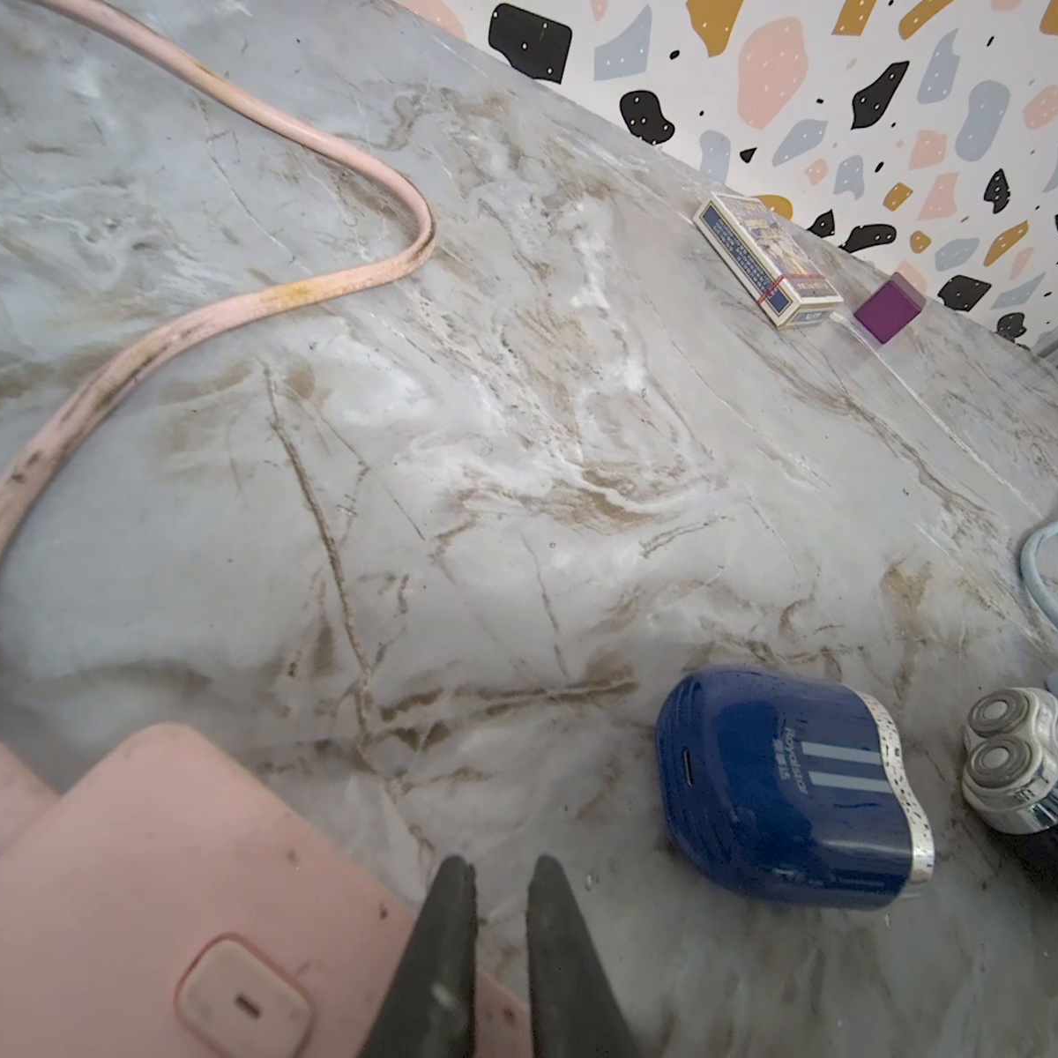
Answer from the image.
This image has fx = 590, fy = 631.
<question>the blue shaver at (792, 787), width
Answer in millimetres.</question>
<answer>67</answer>
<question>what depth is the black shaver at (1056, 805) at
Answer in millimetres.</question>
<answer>194</answer>
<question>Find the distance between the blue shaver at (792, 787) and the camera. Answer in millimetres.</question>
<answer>139</answer>
